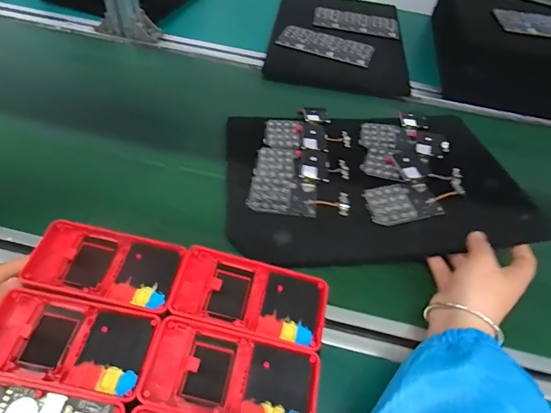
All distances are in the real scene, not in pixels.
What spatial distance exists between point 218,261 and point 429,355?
0.183 m

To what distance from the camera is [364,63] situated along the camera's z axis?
66.8 cm

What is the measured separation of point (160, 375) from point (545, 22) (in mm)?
756

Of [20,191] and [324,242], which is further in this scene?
[20,191]

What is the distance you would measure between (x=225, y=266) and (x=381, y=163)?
268mm

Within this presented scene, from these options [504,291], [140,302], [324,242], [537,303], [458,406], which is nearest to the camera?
[458,406]

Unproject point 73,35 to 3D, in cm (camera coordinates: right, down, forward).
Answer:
(-36.0, -30.4, 67.5)

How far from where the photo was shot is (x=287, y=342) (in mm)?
298

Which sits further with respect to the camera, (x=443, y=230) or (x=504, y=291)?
(x=443, y=230)

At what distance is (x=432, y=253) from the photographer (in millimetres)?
427

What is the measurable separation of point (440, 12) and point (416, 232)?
2.022 ft

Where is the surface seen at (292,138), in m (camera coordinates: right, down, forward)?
(0.023, -0.094, 0.531)

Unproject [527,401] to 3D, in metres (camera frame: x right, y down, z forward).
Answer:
(0.169, 0.131, 0.261)

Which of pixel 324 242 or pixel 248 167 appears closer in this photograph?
pixel 324 242

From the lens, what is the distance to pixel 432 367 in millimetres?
286

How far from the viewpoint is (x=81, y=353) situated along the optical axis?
0.274m

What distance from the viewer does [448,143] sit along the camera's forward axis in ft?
1.733

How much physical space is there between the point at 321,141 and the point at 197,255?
10.92 inches

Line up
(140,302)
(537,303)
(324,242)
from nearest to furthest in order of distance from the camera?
(140,302), (324,242), (537,303)

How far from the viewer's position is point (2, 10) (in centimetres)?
69.3

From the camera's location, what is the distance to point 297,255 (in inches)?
16.55

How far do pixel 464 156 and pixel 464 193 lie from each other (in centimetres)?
7.7

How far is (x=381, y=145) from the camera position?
52.7 centimetres
